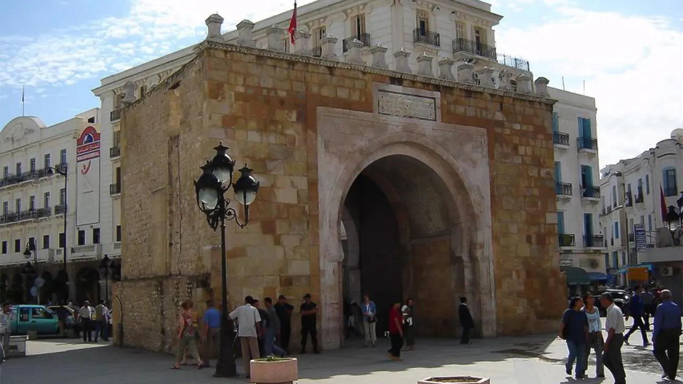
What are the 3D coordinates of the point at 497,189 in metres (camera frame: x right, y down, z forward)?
(3.69, -0.07, 18.52)

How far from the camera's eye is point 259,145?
589 inches

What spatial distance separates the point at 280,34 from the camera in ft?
51.6

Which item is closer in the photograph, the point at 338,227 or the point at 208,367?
the point at 208,367

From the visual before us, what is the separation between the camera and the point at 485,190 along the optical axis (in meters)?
18.2

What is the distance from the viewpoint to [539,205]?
19.4m

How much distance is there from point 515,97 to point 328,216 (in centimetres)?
648

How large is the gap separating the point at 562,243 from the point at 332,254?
2326 cm

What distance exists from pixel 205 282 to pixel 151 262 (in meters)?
3.27

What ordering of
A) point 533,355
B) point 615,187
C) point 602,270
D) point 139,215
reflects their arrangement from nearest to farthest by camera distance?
1. point 533,355
2. point 139,215
3. point 602,270
4. point 615,187

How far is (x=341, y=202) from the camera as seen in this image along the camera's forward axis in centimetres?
1598

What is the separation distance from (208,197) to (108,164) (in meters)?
28.9

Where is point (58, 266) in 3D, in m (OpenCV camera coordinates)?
(-14.80, 3.90, 41.00)

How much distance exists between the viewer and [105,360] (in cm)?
1472

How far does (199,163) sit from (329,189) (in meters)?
2.69

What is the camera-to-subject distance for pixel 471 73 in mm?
18672

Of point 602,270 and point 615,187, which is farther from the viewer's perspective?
point 615,187

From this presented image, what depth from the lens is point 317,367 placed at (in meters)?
12.6

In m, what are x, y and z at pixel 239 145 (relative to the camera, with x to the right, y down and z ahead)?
(-1.91, -0.87, 14.68)

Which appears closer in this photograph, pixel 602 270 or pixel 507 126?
pixel 507 126

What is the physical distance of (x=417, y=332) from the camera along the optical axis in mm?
18938

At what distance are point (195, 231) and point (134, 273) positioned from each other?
3.70 m

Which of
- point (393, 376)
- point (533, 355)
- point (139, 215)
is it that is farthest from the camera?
point (139, 215)
